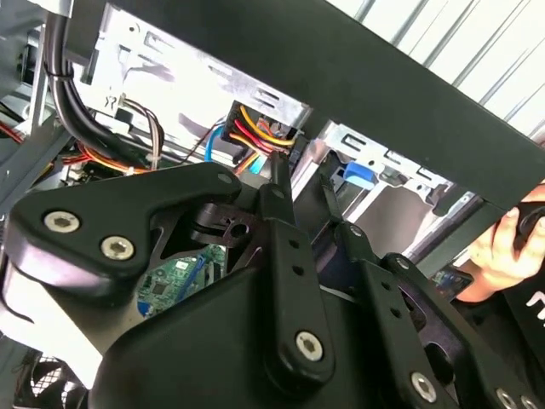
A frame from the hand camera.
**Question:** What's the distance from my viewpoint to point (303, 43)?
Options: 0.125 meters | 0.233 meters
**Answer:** 0.125 meters

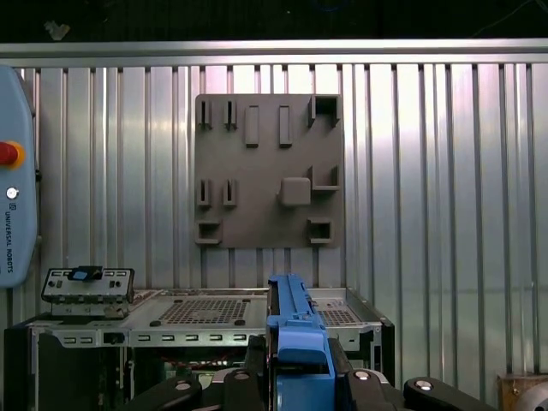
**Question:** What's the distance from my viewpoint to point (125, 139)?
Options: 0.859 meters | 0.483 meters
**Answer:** 0.483 meters

